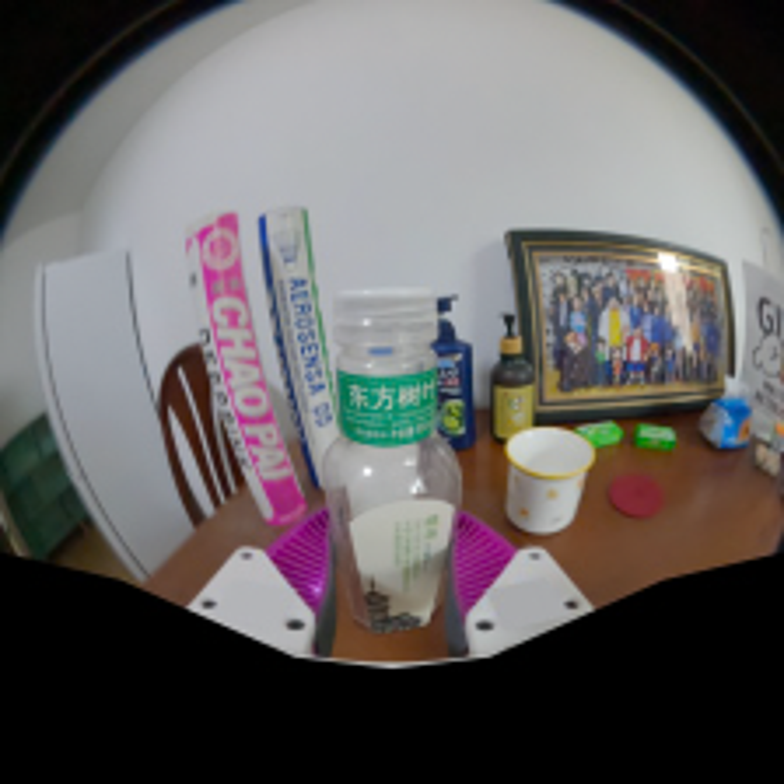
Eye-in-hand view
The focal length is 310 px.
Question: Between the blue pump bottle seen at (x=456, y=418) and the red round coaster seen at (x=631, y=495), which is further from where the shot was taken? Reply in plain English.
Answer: The blue pump bottle, I'd say.

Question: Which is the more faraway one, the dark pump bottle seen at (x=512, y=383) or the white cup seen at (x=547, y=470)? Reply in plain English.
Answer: Farther: the dark pump bottle

